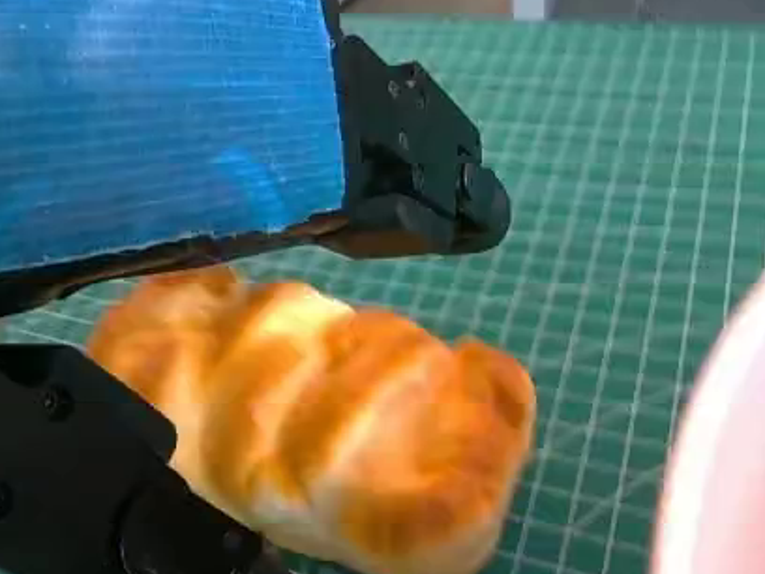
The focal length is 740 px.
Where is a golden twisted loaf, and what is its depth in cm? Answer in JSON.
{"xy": [368, 441], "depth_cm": 14.5}
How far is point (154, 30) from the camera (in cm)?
6.5
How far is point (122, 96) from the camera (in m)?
0.06
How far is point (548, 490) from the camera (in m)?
0.17
